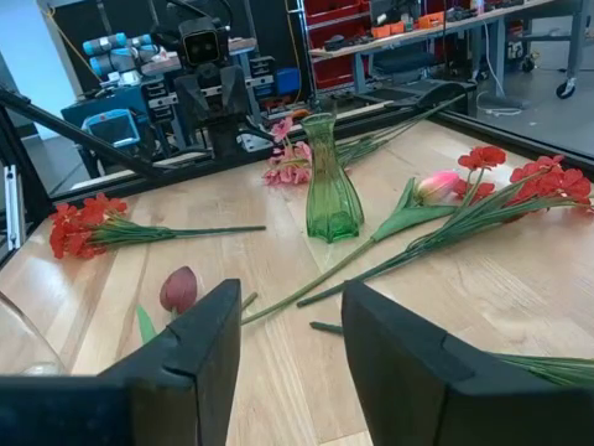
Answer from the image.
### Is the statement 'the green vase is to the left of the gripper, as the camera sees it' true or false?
false

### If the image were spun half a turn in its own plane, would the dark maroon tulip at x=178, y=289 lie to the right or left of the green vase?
right

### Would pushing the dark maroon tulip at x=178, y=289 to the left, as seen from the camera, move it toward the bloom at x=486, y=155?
no

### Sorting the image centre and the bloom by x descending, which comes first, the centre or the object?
the object

